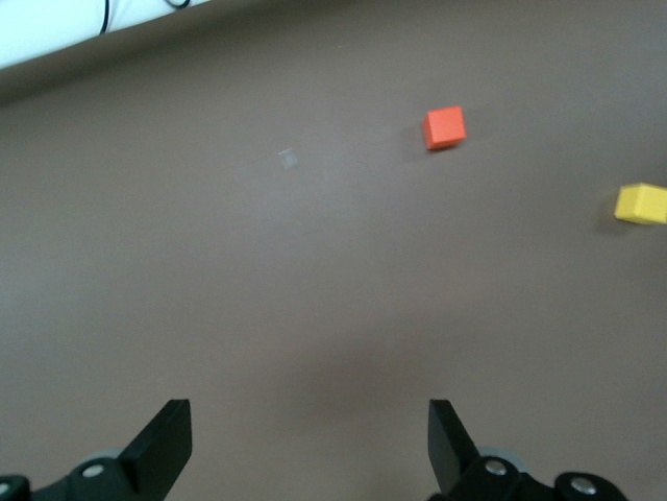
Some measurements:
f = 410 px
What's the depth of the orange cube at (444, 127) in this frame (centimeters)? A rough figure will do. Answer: Its depth is about 60 cm.
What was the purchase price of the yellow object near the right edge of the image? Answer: The purchase price of the yellow object cannot be determined from the photograph.
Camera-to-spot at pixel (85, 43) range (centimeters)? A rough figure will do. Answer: Approximately 64 cm.
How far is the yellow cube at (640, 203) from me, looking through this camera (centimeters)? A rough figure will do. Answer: Its depth is about 61 cm.
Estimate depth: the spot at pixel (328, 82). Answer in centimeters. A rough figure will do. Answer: Depth: 64 cm.
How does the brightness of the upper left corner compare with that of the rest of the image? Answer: The upper left corner is considerably brighter than the rest of the image.
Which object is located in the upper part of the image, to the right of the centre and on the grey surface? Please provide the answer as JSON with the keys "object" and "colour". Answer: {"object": "cube", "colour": "orange-red"}
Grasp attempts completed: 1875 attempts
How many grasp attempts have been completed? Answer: 1875 attempts
